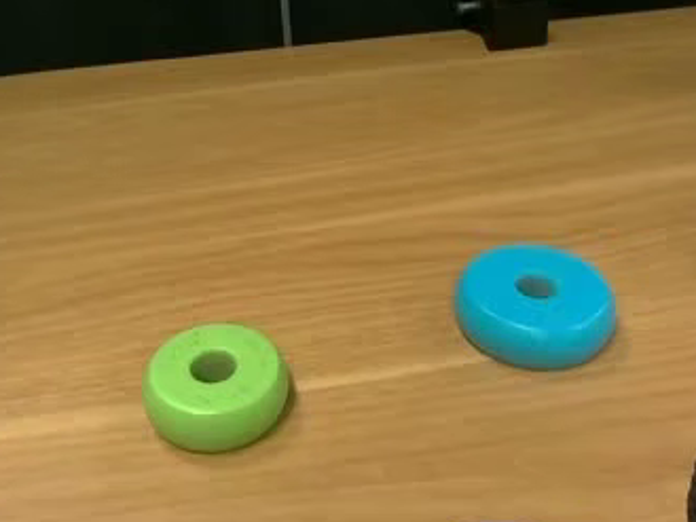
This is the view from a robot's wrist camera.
### Determine whether the spot at (639, 508) is located at a distance greater than 0.2 metres from the camera.
yes

### Determine whether the spot at (53, 94) is located at a distance greater than 1.1 metres from the camera.
no

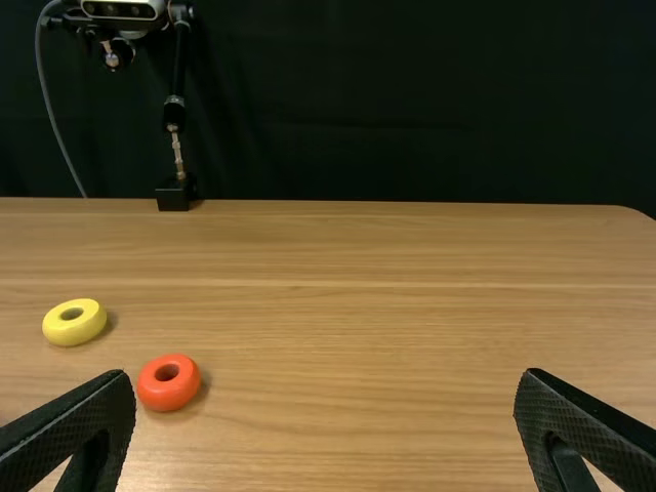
### Determine whether the spot at (545, 381) is located at a distance greater than 0.05 metres from the camera.
yes

### Determine whether the spot at (233, 135) is located at a distance greater than 2 metres from the camera.
no

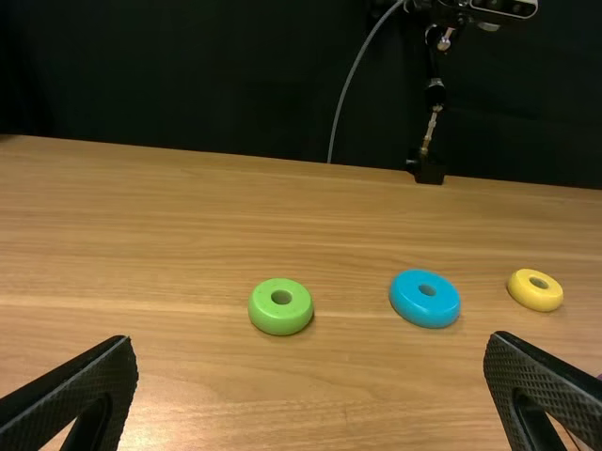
### Determine whether the spot at (559, 236) is located at a distance greater than 0.22 metres from the camera.
yes

### Determine whether the spot at (79, 420) is located at a distance greater than 0.1 metres from the camera.
no

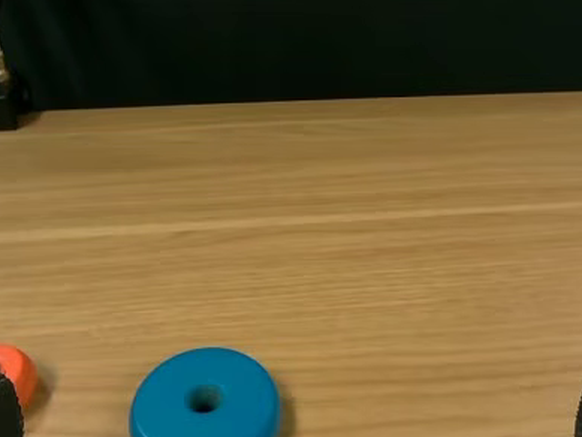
### Determine whether the spot at (109, 68) is located at a distance greater than 1 metre from the camera.
no

### Determine whether the spot at (416, 196) is located at a distance greater than 0.2 metres from the camera.
yes

